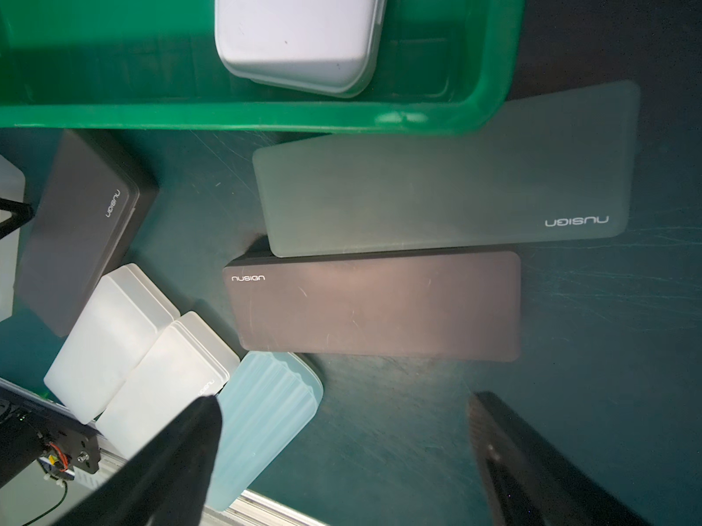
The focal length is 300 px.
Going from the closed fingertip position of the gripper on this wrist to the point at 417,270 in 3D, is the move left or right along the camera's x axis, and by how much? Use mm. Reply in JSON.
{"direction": "right", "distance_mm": 44}

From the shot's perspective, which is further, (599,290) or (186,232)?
(186,232)

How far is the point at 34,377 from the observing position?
1.187 feet

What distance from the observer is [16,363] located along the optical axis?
0.36 metres

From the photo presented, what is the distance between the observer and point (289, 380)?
0.24 m

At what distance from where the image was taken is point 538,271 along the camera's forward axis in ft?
0.63

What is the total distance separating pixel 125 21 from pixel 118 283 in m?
0.19

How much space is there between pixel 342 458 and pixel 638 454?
0.22m

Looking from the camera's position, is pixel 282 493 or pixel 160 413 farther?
pixel 282 493

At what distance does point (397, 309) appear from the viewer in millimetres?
193

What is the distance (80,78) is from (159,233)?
123mm

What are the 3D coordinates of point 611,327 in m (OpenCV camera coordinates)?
(0.162, 0.037, 0.193)

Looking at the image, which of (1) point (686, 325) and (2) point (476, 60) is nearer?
(2) point (476, 60)

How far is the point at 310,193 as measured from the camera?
0.18 meters

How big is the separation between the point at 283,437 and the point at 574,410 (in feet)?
0.73

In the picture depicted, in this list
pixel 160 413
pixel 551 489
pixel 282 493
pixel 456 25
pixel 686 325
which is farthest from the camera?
pixel 282 493

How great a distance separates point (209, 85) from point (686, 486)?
413mm

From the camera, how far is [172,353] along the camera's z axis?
25.5 centimetres

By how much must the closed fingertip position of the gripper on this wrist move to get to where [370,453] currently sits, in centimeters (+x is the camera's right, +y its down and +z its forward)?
(2.0, 11.1, 17.4)

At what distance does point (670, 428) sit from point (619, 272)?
10.9 cm

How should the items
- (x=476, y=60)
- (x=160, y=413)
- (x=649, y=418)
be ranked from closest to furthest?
(x=476, y=60), (x=649, y=418), (x=160, y=413)

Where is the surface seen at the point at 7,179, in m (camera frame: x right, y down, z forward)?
(-0.313, -0.071, 0.250)

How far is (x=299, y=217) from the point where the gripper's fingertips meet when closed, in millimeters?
121

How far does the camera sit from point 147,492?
0.209 feet

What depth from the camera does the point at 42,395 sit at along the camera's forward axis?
37.0cm

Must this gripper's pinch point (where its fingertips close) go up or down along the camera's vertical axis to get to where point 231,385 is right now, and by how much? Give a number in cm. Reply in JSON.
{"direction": "down", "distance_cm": 5.2}

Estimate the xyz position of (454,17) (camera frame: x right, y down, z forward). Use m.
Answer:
(0.055, -0.123, 0.156)
